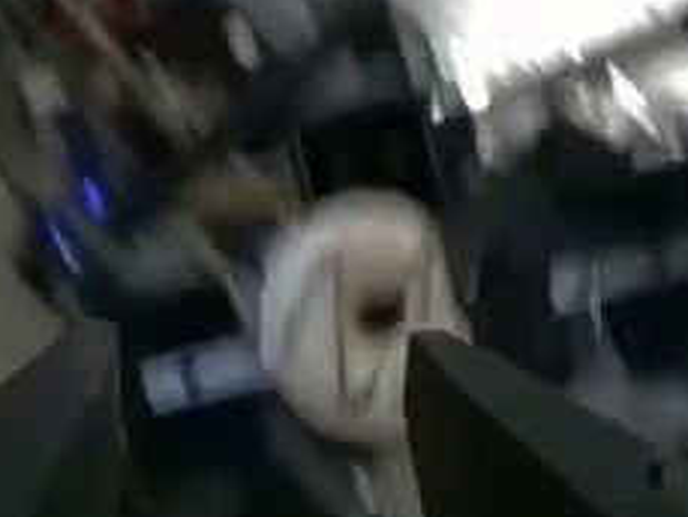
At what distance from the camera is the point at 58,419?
0.079 meters

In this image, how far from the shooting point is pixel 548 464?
0.079m

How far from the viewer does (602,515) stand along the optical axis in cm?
7.1

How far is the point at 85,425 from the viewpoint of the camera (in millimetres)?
79
